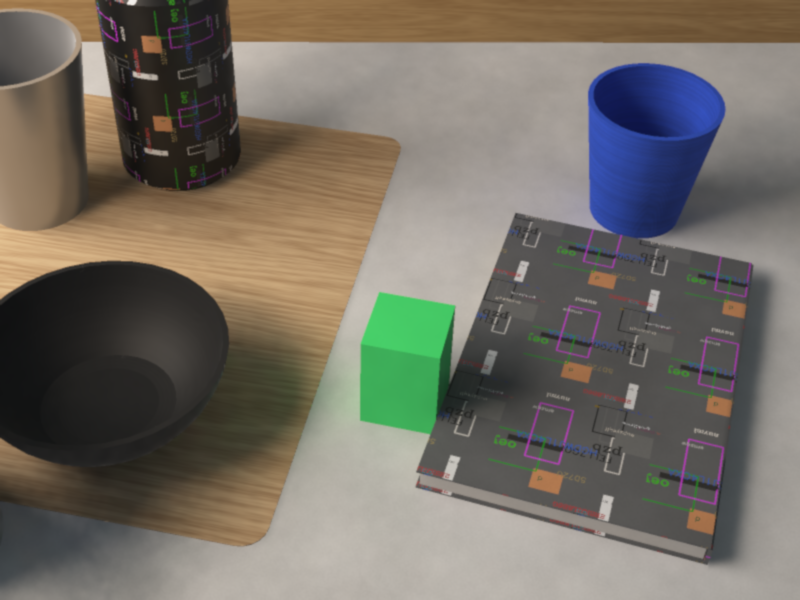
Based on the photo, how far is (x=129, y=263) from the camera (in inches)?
23.90

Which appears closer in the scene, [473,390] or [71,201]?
[473,390]

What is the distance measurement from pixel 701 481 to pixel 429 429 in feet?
0.433

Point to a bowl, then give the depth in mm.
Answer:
(106, 361), 612 mm

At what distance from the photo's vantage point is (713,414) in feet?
1.921

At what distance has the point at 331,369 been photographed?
0.618 metres

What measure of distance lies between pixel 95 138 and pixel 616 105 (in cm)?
32.8

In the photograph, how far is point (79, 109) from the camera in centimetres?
66.0

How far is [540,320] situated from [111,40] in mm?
281

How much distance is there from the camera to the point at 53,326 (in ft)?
1.988

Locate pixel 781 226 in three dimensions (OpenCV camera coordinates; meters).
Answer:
(0.229, -0.044, 0.712)

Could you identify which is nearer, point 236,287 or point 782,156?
point 236,287

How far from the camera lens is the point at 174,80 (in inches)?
26.04

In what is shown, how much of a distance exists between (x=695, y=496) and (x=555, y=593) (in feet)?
0.270

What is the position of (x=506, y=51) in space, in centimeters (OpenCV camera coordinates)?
(7.6, -17.8, 84.8)

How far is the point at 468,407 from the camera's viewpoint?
585 millimetres

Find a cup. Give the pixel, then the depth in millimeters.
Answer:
[641,165], 655 millimeters

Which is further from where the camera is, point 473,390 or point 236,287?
point 236,287

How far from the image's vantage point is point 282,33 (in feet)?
3.998
